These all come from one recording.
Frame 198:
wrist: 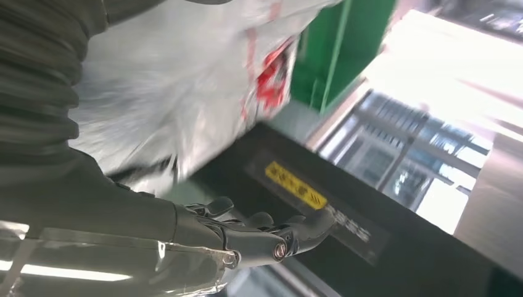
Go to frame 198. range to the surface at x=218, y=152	37.3 centimeters
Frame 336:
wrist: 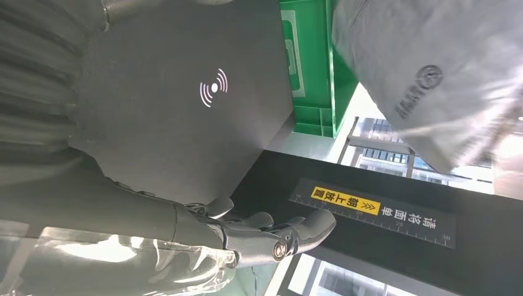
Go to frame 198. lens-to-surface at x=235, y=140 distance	38.7 centimeters
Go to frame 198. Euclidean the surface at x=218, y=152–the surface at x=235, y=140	3.1 centimeters
